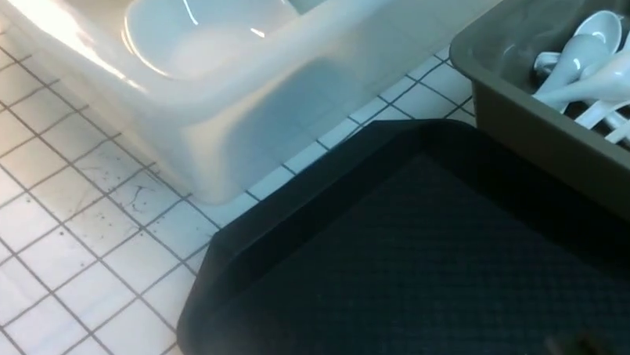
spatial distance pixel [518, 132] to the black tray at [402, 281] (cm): 15.5
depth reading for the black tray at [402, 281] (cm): 52.5
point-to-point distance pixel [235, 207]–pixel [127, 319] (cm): 12.2
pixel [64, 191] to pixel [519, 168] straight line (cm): 37.5
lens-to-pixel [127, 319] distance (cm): 51.2
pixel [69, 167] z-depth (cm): 61.2
